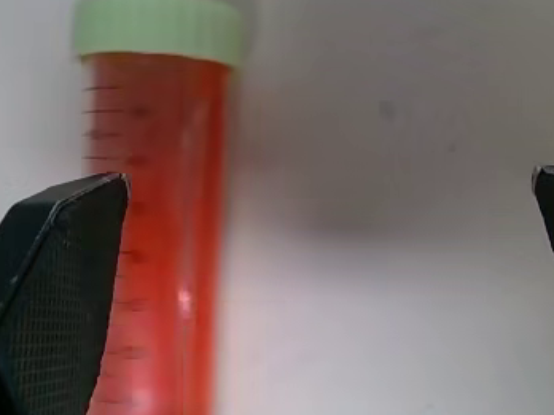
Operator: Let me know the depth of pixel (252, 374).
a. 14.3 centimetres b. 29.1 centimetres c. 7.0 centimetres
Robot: a
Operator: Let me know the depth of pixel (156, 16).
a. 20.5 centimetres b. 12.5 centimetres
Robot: b
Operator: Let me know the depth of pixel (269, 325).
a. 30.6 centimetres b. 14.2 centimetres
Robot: b
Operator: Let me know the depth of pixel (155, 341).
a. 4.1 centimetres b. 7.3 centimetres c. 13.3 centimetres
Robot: c
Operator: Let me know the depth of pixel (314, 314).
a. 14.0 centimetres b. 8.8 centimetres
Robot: a
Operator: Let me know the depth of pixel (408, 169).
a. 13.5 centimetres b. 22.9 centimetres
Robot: a
